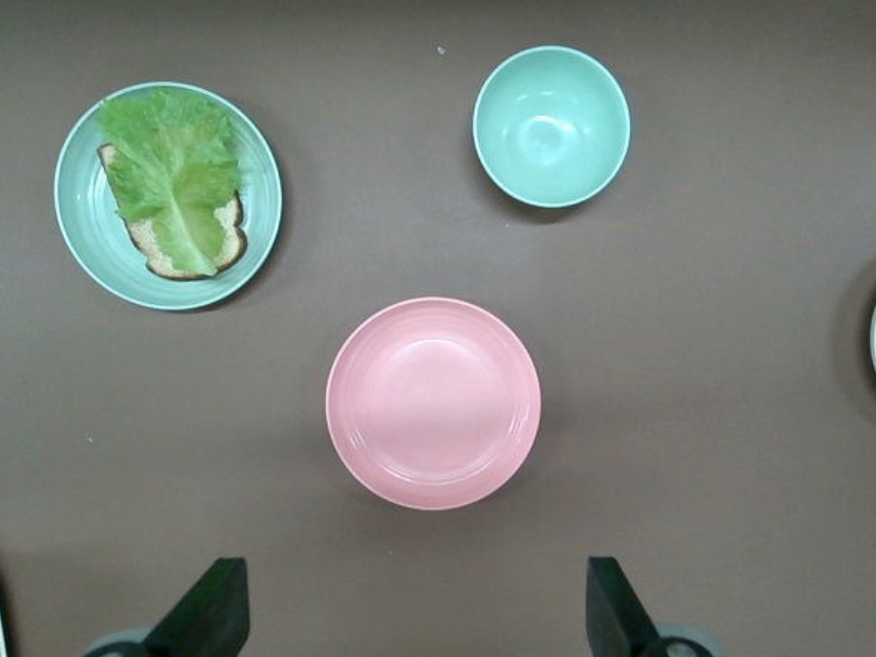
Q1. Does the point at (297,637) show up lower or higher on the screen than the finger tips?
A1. lower

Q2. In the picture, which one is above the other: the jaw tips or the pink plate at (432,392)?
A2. the pink plate at (432,392)

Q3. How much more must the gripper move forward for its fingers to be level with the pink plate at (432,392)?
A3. about 38.6 cm

